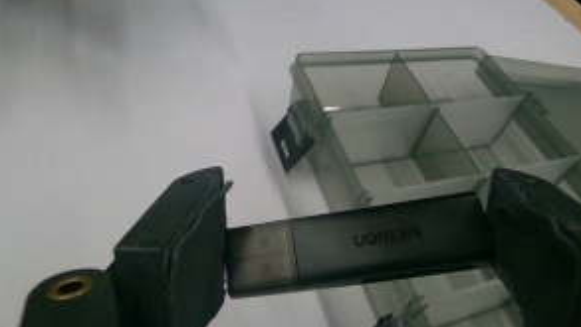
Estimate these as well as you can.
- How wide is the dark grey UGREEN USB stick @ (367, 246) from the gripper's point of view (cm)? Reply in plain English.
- Around 1.4 centimetres across.
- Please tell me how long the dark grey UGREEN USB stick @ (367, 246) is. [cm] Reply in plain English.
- About 5.2 centimetres, I think.
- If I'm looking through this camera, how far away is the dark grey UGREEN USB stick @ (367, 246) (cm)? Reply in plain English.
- The dark grey UGREEN USB stick @ (367, 246) sits about 8.5 centimetres away.
